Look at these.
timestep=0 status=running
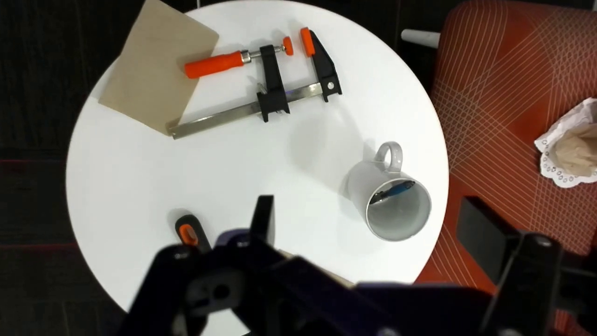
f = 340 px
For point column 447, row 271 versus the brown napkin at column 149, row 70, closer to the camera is the brown napkin at column 149, row 70.
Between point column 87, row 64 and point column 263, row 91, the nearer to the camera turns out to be point column 263, row 91.
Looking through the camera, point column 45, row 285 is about 130.3 cm away.
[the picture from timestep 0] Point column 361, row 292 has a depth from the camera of 9.2 cm.
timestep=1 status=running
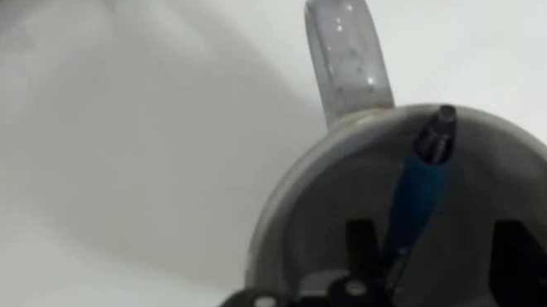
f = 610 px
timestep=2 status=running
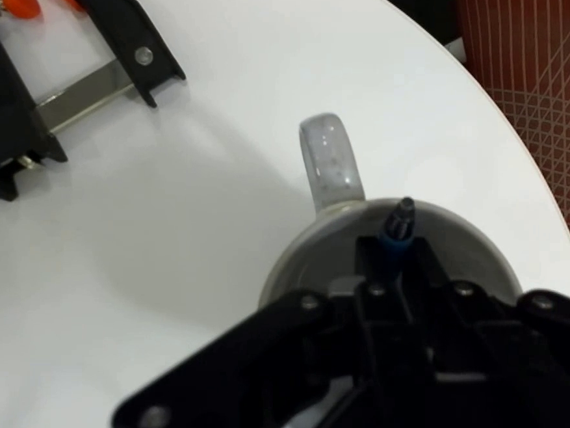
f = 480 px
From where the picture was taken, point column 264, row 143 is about 28.0 cm away.
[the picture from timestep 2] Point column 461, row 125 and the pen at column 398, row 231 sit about 16.1 cm from each other.
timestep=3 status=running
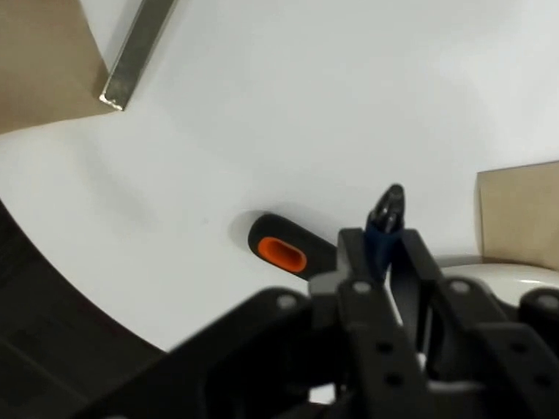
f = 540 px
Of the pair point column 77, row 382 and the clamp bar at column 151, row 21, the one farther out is point column 77, row 382.
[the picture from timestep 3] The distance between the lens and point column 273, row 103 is 35.8 cm.
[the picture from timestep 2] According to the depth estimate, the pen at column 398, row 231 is 15.1 cm from the camera.
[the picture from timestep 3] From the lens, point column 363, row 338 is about 10.0 cm away.
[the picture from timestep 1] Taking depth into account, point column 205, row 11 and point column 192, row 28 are 0.9 cm apart.
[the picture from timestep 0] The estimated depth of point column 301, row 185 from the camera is 55.3 cm.
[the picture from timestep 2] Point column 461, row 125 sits 28.3 cm from the camera.
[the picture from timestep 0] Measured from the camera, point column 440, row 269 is 96.8 cm away.
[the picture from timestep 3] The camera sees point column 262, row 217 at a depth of 38.8 cm.
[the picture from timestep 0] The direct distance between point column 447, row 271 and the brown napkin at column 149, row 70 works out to 90.4 cm.
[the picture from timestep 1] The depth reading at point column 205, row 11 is 27.0 cm.
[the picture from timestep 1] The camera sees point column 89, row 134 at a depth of 26.9 cm.
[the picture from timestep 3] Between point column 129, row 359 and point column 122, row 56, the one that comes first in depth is point column 122, row 56.
